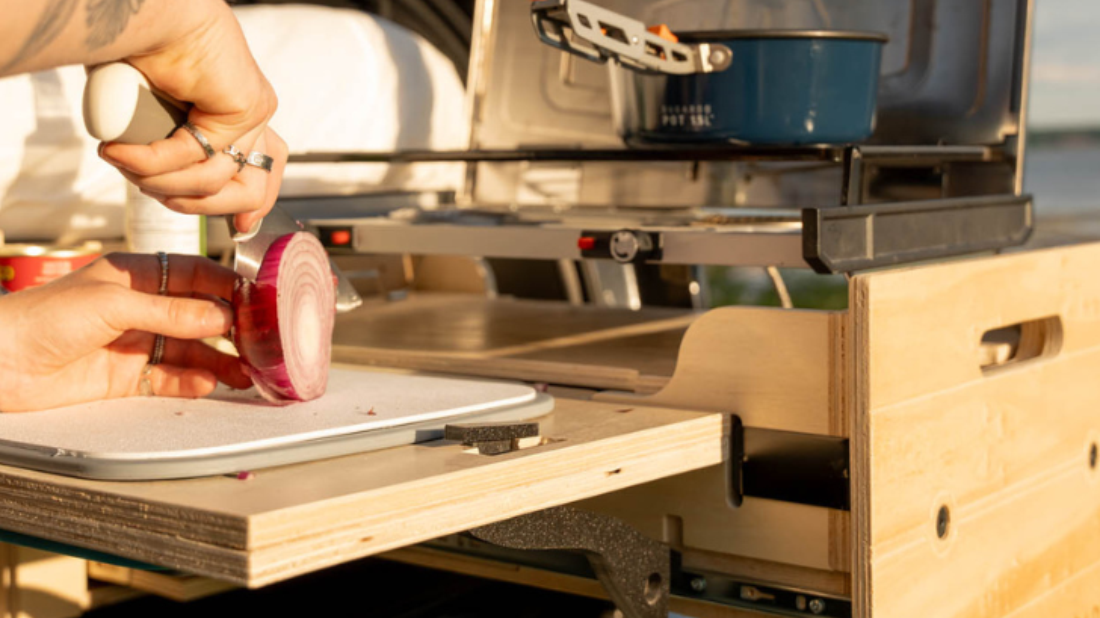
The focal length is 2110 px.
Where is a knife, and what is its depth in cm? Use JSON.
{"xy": [162, 117], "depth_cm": 91.5}
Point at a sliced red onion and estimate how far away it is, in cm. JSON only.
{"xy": [286, 321], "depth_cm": 105.8}
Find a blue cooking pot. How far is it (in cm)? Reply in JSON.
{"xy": [756, 89], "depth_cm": 134.3}
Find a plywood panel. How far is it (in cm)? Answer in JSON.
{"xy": [310, 494], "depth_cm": 88.2}
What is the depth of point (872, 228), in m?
1.192
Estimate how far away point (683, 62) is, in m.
1.344
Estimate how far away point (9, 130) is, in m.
1.405
